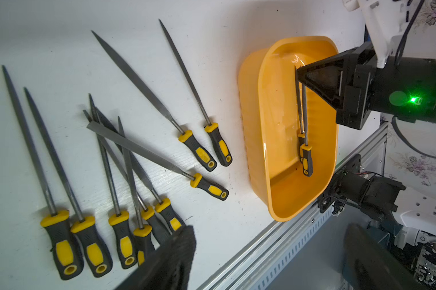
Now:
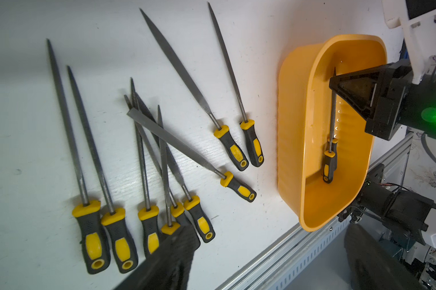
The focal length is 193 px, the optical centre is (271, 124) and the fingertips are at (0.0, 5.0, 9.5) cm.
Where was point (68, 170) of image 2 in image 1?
[33, 184]
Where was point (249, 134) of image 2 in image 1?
[214, 136]
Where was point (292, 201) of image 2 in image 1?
[263, 195]
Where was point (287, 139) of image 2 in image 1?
[251, 138]
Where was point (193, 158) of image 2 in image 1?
[160, 163]
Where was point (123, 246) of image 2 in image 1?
[95, 251]
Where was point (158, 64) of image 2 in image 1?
[115, 79]
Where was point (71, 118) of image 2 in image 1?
[32, 134]
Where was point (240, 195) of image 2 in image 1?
[212, 194]
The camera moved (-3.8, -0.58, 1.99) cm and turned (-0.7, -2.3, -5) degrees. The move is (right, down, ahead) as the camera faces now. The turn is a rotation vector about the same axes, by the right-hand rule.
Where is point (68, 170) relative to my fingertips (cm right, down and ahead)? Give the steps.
Match in image 1: (33, 184)
Lens distortion: small
With the camera's turn undone = (33, 184) rotated by (0.7, 2.3, 5) degrees = (48, 159)
Parallax in x = 48 − 68 = -20 px
Pixels from centre = 48 − 271 = -223 px
Depth = (focal length × move right − pixels from centre × move ahead) ÷ parallax = (193 × (-3.8) − (-223) × 1.99) ÷ (-20) = (-733.4 − (-443.77)) ÷ (-20) = -289.63 ÷ (-20) = 14.5 cm
Right of the camera ≈ -15.3 cm
Down from the camera ≈ 3.2 cm
From the fingertips = (right, down, depth) − fingertips = (-15.3, 3.2, 14.5) − (0.0, 5.0, 9.5) = (-15.3, -1.8, 5.0) cm
Is that point where the fingertips would close? no
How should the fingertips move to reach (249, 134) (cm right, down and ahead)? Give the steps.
Match in image 1: (214, 136)
Lens distortion: small
With the camera's turn undone = (214, 136) rotated by (0.7, 2.3, 5) degrees = (222, 129)
Parallax in x = 222 − 249 = -27 px
Pixels from centre = 222 − 271 = -49 px
Depth = (focal length × move right − pixels from centre × move ahead) ÷ parallax = (193 × (-3.8) − (-49) × 1.99) ÷ (-27) = (-733.4 − (-97.51)) ÷ (-27) = -635.89 ÷ (-27) = 23.6 cm
Right of the camera = (x − centre x) × depth ÷ focal length = (249 − 271) × 23.6 ÷ 193 = -2.7 cm
Down from the camera = (y − centre y) × depth ÷ focal length = (134 − 124) × 23.6 ÷ 193 = 1.2 cm
From the fingertips = (right, down, depth) − fingertips = (-2.7, 1.2, 23.6) − (0.0, 5.0, 9.5) = (-2.7, -3.8, 14.1) cm
Is that point where the fingertips would close? no
